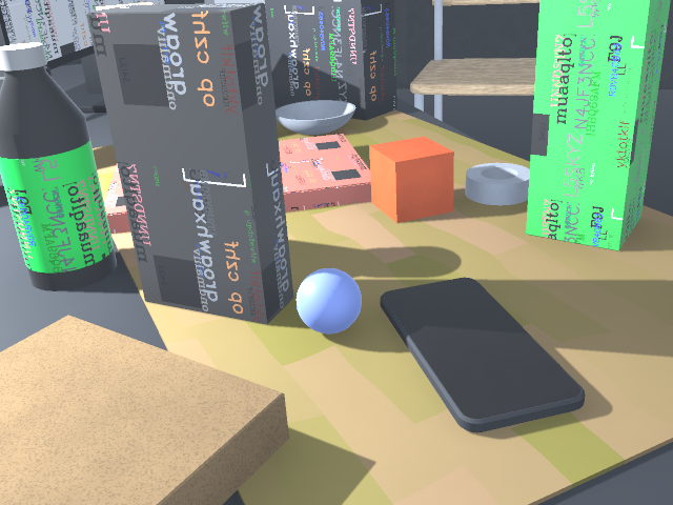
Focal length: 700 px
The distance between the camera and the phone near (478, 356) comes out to 15.1 inches.
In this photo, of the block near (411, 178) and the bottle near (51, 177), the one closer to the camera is the bottle.
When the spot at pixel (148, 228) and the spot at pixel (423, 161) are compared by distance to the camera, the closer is the spot at pixel (148, 228).
